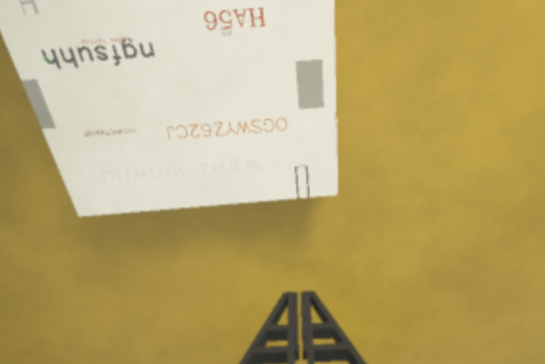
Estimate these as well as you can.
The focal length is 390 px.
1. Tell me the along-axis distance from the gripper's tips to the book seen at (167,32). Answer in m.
0.080 m.
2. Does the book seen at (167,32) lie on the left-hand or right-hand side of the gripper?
Left.
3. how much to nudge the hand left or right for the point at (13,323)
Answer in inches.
Left: 7.5 in.
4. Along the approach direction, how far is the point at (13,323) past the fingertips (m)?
0.105 m.
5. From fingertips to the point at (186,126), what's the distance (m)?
0.094 m.
